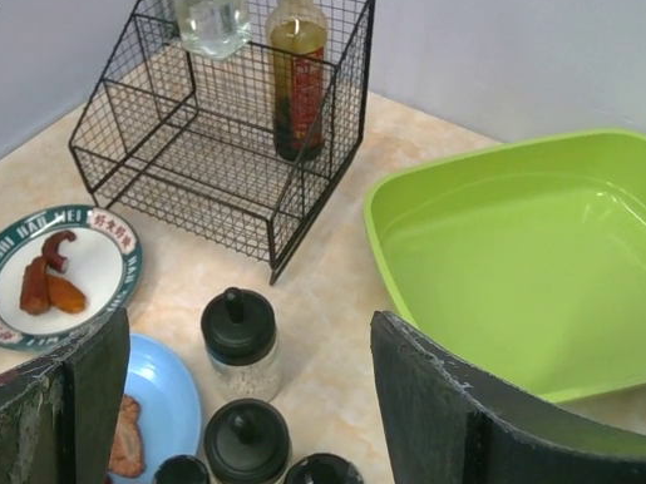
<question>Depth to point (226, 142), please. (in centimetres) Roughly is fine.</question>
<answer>74 centimetres</answer>
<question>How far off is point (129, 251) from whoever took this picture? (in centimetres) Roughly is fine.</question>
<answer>60 centimetres</answer>
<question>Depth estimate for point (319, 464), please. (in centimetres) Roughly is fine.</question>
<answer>36 centimetres</answer>
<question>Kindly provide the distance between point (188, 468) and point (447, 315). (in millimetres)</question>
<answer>313 millimetres</answer>
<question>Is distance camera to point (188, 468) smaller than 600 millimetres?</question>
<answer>yes</answer>
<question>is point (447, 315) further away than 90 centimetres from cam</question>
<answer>no</answer>
